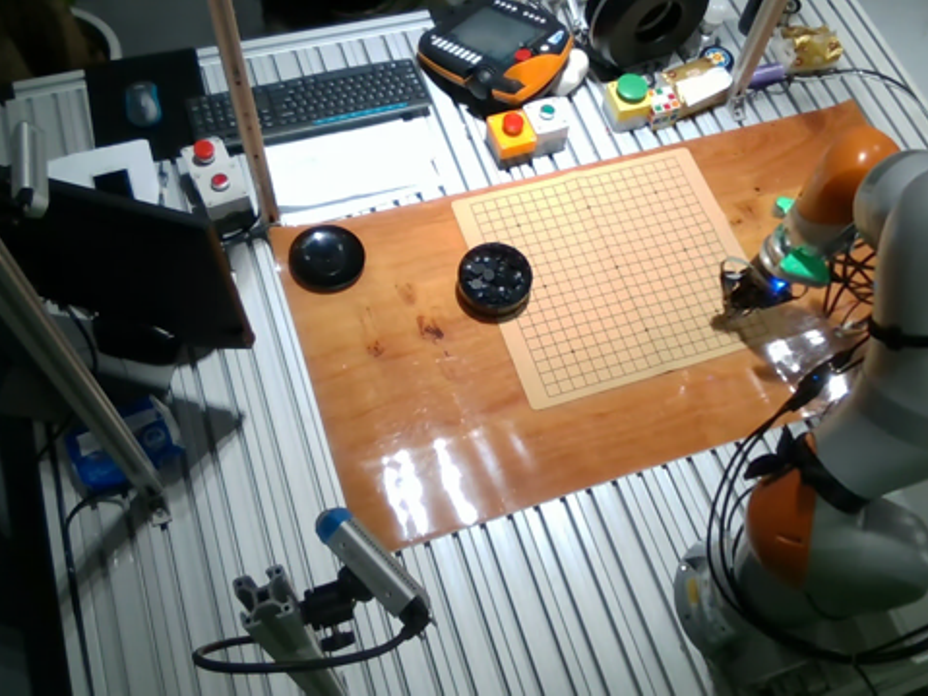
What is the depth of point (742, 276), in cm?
145.2
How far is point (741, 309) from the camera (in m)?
1.535
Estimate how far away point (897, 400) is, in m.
0.893
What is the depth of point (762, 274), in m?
1.405
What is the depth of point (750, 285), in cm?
145.6
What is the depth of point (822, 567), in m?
0.963
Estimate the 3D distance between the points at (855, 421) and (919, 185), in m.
0.252
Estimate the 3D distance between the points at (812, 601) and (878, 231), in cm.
43.0
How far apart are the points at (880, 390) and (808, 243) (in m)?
0.432
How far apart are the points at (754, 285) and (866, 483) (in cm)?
58.0
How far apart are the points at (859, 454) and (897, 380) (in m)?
0.090
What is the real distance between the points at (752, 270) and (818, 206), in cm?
21.3
